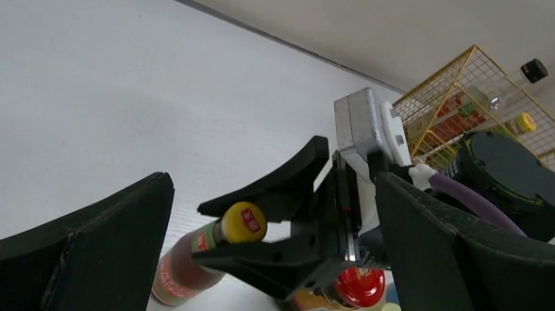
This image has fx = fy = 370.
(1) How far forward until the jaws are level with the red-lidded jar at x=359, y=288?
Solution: 30 millimeters
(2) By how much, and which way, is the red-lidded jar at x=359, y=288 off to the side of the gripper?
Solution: right: 75 millimeters
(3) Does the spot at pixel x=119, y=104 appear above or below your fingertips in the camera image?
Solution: above
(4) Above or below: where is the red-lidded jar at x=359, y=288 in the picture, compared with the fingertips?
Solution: below
